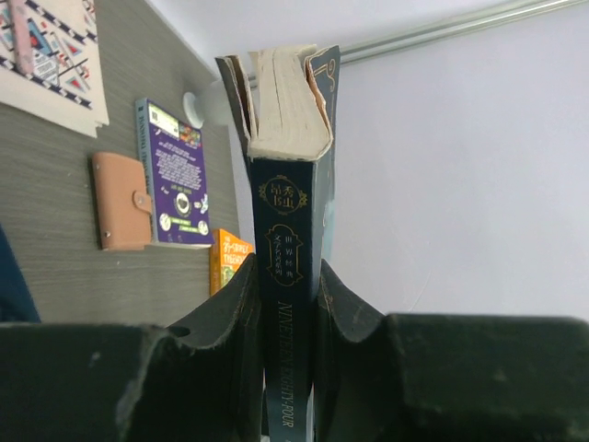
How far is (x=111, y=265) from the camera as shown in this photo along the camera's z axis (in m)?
0.39

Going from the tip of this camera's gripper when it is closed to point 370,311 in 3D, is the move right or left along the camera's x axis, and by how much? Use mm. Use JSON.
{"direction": "right", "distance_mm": 22}

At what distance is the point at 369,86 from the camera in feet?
2.58

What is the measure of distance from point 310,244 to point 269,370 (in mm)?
51

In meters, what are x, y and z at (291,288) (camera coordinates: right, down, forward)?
(-0.001, 0.018, 0.100)

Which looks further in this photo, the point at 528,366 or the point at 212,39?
the point at 212,39

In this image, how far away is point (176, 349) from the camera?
0.04 metres

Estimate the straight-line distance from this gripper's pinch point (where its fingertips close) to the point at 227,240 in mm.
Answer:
512

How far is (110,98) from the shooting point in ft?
1.44

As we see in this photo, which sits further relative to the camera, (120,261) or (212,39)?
(212,39)

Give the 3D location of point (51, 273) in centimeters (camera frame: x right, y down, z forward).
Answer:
(-21.9, 4.6, 32.0)

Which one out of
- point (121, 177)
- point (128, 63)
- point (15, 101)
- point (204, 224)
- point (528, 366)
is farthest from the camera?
point (204, 224)

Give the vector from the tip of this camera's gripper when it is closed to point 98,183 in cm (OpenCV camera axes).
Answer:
(-20.7, -6.0, 23.2)

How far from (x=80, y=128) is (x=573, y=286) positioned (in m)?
0.81

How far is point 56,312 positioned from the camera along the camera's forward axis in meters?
0.32

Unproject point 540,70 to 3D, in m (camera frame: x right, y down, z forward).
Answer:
(0.486, -0.302, 0.708)

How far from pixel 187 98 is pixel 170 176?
192 millimetres

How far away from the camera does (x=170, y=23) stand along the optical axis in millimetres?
631

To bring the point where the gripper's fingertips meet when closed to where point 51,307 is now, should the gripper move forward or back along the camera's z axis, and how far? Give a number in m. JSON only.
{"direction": "forward", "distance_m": 0.166}

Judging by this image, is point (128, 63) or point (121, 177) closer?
point (121, 177)

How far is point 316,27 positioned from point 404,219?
0.43 metres

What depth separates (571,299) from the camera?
0.65 meters

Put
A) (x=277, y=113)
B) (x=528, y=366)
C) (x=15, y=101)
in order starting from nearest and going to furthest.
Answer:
(x=528, y=366)
(x=277, y=113)
(x=15, y=101)

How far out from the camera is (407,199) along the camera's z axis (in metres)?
0.74

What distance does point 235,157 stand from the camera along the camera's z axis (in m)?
0.82

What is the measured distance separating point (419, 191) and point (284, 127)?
2.284 feet

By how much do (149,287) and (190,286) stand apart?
9.5 centimetres
